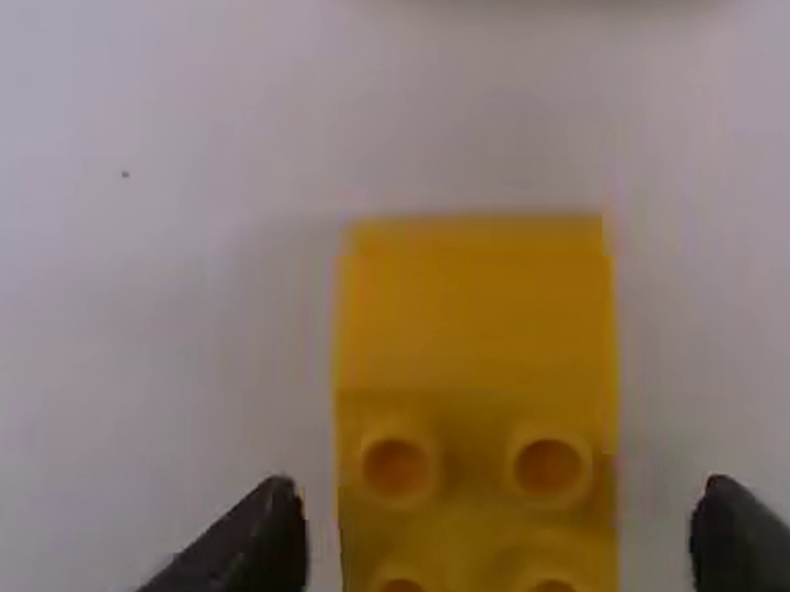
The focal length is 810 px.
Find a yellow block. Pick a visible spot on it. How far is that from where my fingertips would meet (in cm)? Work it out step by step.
Where the fingertips would meet: pixel (492, 523), depth ≈ 9.5 cm
Yellow block: pixel (475, 329), depth ≈ 8.5 cm
Forward = object depth - fingertip depth = 8.5 - 9.5 = -1.0 cm
Right of the fingertips ≈ -0.2 cm
Down from the fingertips ≈ -2.4 cm
Distance = √(forward² + right² + down²) = √((-1.0)² + (-0.2)² + (-2.4)²) = 2.6 cm
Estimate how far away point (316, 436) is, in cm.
11.0
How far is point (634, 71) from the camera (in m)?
0.101
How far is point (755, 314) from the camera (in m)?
0.106
